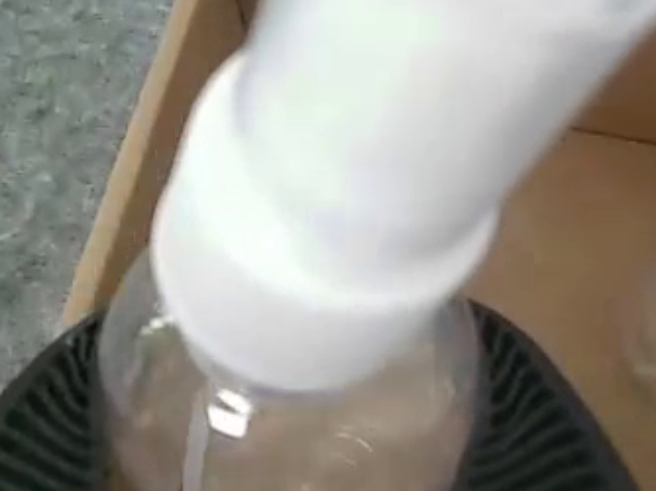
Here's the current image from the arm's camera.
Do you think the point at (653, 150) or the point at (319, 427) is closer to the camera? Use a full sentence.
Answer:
Weighing the point at (653, 150) against the point at (319, 427) for camera distance, the nearer is the point at (319, 427).
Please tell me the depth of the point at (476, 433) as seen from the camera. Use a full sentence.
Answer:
Relative to the camera, the point at (476, 433) sits at a depth of 4.1 in.
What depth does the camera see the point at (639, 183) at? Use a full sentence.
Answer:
The camera sees the point at (639, 183) at a depth of 9.2 in.
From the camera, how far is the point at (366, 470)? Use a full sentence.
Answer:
Looking through the camera, the point at (366, 470) is about 4.1 in away.
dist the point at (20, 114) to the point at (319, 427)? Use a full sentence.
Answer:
The distance from the point at (20, 114) to the point at (319, 427) is 6.9 in.
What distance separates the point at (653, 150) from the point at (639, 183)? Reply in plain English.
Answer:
Straight-line distance, the point at (653, 150) to the point at (639, 183): 0.4 in.
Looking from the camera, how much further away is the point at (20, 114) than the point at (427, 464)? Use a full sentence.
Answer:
In this image, the point at (20, 114) is behind the point at (427, 464) by roughly 5.5 in.
